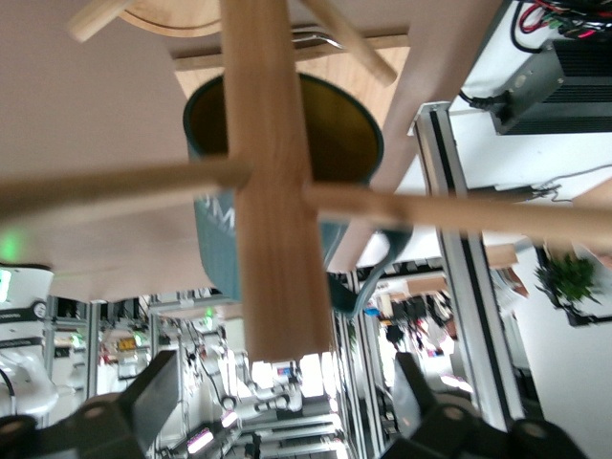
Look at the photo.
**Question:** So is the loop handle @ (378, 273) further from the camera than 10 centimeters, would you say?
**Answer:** yep

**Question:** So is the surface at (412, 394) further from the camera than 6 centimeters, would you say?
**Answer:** yep

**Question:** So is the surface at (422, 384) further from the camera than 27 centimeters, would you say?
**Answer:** nope

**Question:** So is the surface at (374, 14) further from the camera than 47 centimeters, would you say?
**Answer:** nope

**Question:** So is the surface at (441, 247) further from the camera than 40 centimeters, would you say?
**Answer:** yep

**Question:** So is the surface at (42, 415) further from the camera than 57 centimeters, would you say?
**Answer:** yep

